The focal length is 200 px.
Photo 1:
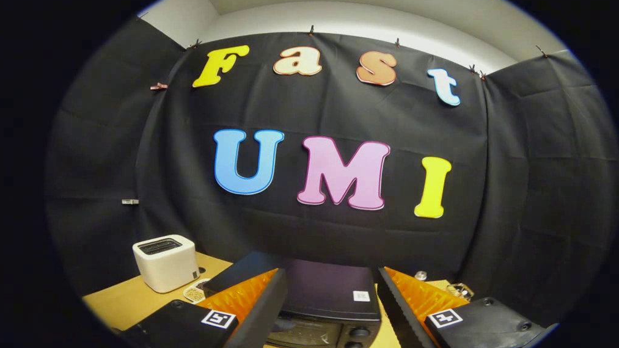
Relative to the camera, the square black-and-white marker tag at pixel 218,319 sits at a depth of 6 centimetres.
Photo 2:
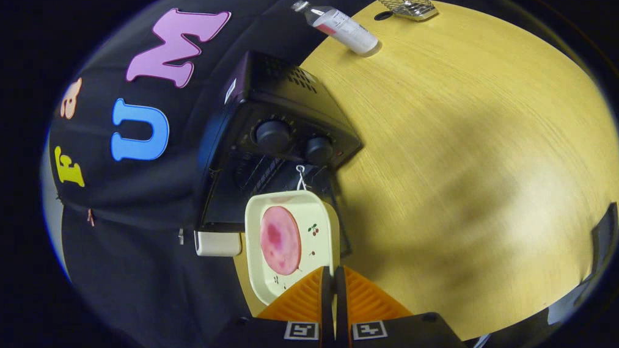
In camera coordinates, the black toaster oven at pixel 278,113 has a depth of 20 centimetres.
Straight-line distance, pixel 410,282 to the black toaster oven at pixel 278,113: 28 centimetres.
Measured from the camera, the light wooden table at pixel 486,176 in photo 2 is 15 centimetres away.
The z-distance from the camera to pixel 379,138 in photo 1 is 80 centimetres.
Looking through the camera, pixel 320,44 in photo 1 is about 83 centimetres away.
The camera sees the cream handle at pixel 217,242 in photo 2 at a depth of 59 centimetres.
